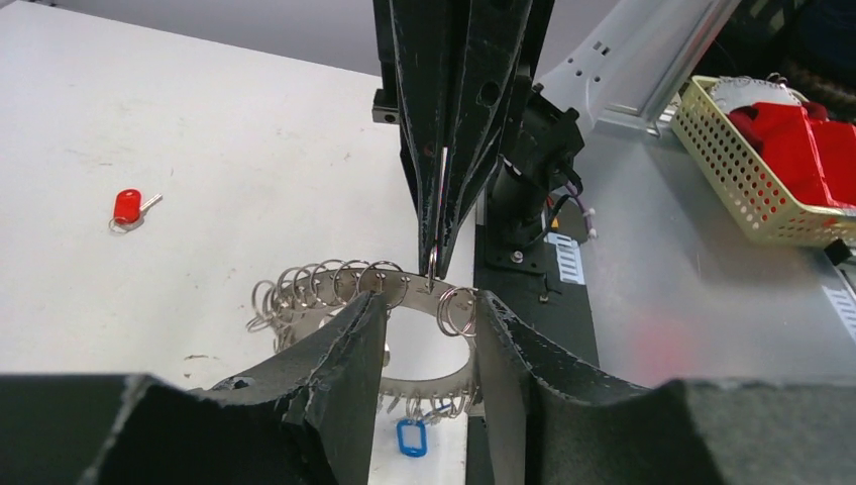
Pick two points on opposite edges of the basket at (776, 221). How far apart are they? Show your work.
Actual size: about 28.7 cm
Opposite edges: (679, 107), (824, 246)
Size in the image = sqrt((824 - 679)^2 + (246 - 107)^2) = 201 px
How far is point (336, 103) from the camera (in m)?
0.61
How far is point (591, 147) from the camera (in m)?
0.66
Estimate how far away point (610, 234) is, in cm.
54.9
